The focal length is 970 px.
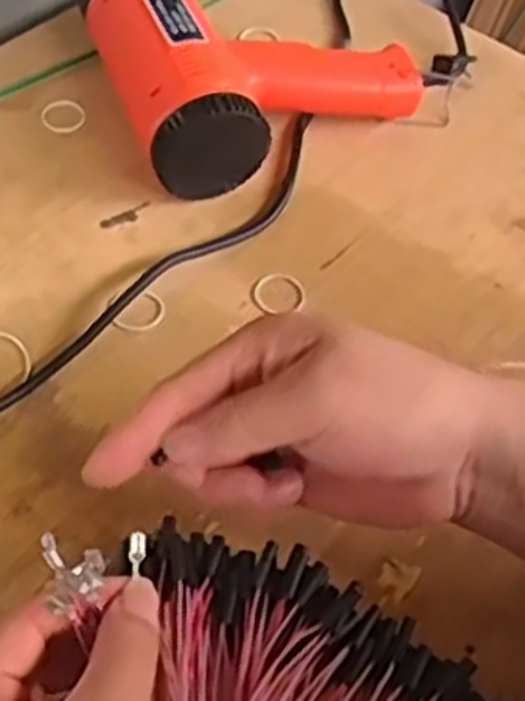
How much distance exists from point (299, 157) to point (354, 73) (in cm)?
6.6

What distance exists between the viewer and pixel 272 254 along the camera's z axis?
573 millimetres

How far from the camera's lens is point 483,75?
0.687 m

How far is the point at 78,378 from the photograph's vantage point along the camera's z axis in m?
0.496

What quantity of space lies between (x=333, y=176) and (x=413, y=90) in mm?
78

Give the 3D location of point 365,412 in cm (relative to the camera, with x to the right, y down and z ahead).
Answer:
(3.7, 2.2, 36.4)

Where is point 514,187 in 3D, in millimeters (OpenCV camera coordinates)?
(157, -103, 619)

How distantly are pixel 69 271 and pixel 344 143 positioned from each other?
0.199m

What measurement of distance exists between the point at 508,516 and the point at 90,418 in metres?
0.201

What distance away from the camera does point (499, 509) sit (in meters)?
0.394

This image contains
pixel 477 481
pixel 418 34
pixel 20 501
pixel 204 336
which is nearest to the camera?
pixel 477 481

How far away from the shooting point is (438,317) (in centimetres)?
54.5

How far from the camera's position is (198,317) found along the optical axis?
1.737ft

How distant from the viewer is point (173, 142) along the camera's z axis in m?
0.538

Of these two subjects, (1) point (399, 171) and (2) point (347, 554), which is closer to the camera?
(2) point (347, 554)

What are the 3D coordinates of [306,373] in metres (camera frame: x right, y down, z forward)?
(0.016, 0.008, 0.369)

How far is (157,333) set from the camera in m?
0.520

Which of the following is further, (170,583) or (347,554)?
(347,554)

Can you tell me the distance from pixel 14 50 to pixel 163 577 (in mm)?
406

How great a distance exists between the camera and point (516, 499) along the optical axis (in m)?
0.390

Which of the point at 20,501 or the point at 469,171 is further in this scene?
the point at 469,171

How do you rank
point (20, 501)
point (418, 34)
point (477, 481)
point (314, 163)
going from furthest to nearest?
point (418, 34)
point (314, 163)
point (20, 501)
point (477, 481)

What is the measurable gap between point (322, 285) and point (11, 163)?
210mm
